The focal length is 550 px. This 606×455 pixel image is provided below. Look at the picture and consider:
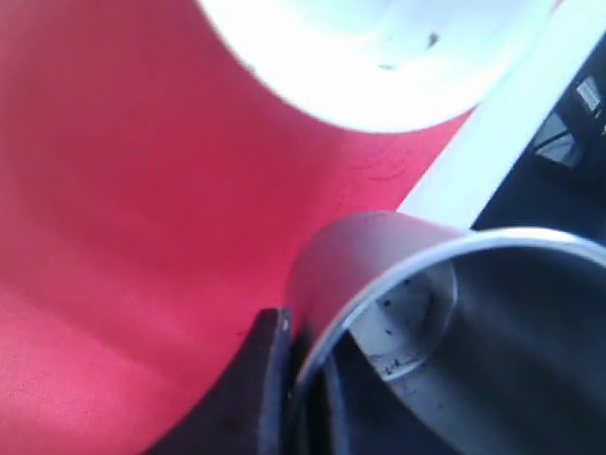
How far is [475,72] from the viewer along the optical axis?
17.4 centimetres

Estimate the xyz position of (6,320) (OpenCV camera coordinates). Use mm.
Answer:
(-91, 28, 172)

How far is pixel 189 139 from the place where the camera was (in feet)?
0.606

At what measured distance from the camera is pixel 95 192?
0.576ft

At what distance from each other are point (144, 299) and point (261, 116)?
0.075m

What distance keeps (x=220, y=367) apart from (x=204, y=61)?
0.110 metres

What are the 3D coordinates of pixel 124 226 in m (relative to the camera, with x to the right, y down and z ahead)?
(-0.059, 0.000, 0.182)

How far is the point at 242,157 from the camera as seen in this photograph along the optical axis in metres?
0.195

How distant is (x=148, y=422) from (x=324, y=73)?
13.5 centimetres

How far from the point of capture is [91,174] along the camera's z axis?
17.4 cm

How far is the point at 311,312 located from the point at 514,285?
0.208ft

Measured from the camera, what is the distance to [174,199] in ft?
0.614

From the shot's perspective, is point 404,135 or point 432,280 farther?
point 404,135

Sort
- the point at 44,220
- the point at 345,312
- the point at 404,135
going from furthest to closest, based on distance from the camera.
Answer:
1. the point at 404,135
2. the point at 44,220
3. the point at 345,312

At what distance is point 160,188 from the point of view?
0.184m

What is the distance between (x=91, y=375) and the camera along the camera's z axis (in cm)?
18.7

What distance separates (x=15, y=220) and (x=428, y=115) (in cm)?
12.8

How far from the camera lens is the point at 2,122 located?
0.525 ft

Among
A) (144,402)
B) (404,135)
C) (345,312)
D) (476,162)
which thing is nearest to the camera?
(345,312)

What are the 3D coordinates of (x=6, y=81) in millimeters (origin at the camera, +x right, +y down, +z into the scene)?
(-85, -42, 158)

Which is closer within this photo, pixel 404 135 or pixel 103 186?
pixel 103 186

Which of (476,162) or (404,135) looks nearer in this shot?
(404,135)

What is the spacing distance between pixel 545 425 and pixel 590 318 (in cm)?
3.0
